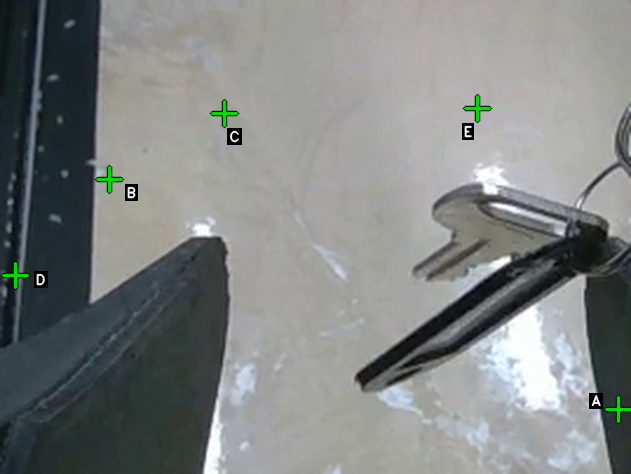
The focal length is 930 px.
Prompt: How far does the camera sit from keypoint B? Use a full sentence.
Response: Seen from the camera, keypoint B lies at a depth of 19.5 inches.

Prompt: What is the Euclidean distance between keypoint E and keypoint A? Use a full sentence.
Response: A string stretched from keypoint E to keypoint A would measure 14.7 inches.

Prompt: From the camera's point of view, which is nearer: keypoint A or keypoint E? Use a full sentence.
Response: Comparing keypoint A and keypoint E, the smaller distance from the camera belongs to keypoint A.

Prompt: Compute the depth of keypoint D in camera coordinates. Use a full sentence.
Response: From the viewpoint of this photo, keypoint D is 18.8 inches away.

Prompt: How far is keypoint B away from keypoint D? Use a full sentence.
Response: Between keypoint B and keypoint D, the distance is 2.6 inches.

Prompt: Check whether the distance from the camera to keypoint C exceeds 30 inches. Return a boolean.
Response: False

